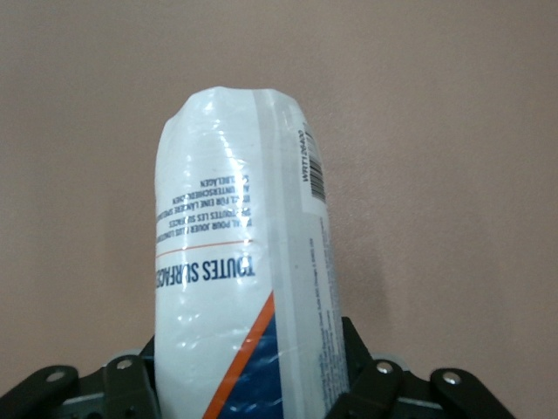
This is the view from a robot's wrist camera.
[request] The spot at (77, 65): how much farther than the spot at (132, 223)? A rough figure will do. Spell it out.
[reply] Three centimetres.
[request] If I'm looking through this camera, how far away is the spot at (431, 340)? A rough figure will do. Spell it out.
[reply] Sixteen centimetres.
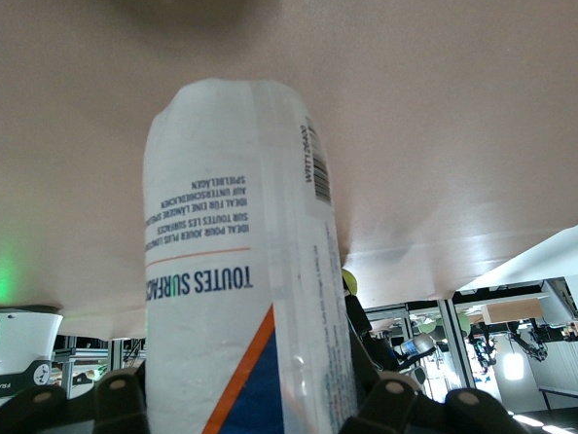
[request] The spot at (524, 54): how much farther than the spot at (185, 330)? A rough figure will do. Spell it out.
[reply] Eleven centimetres.
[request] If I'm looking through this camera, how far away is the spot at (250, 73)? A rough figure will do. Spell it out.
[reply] Twenty-one centimetres.
